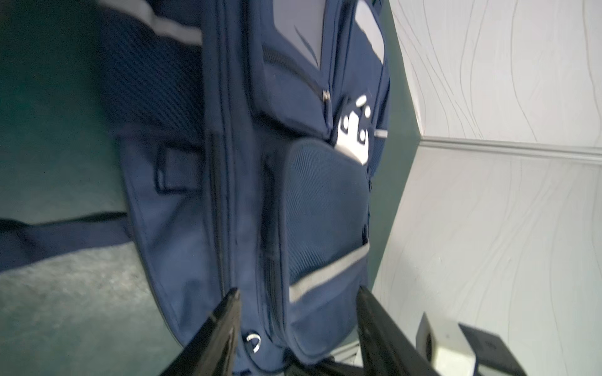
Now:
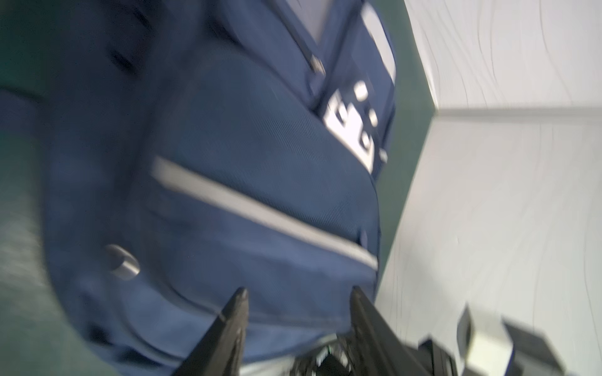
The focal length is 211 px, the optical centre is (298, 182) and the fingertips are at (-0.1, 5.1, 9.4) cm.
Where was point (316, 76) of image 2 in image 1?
[327, 107]
